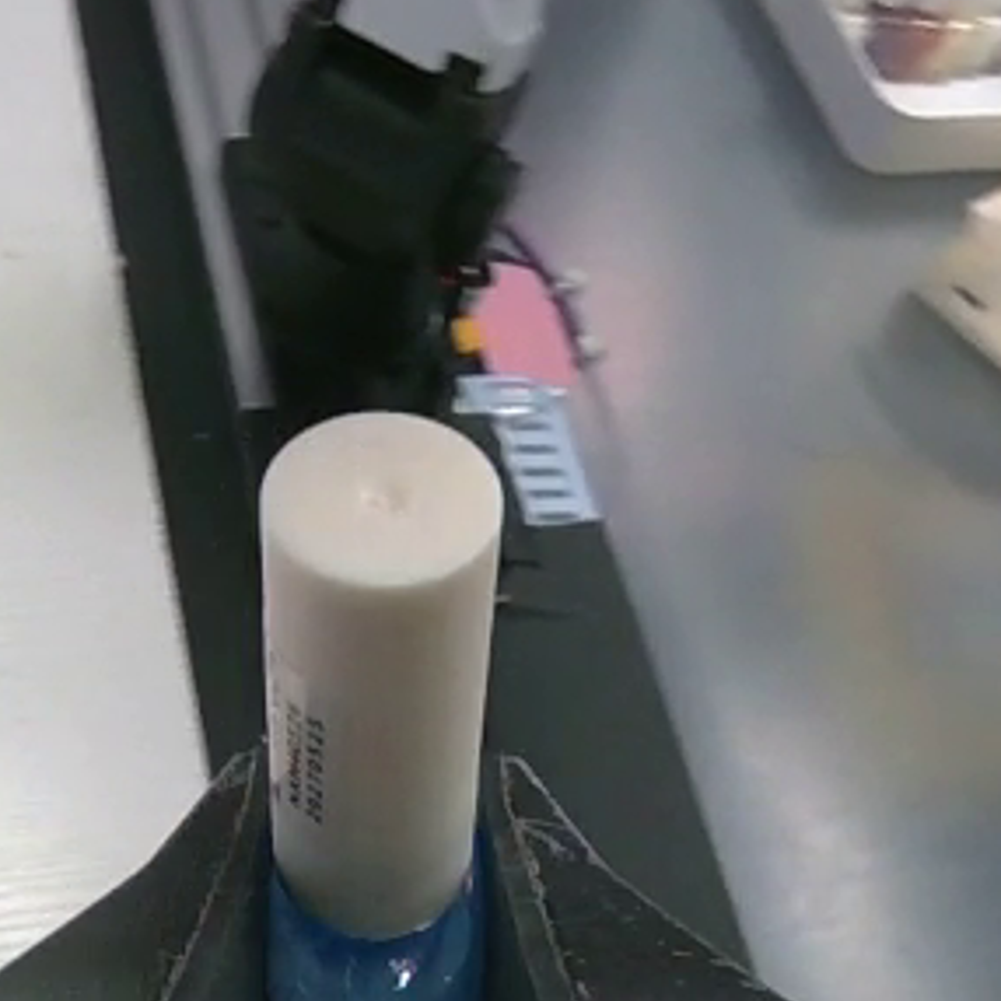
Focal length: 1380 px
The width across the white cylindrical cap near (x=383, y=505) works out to 0.6 in.
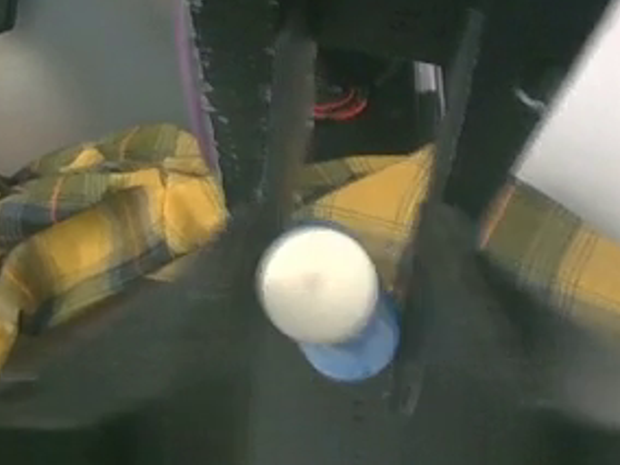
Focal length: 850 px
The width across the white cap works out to 0.6 in.
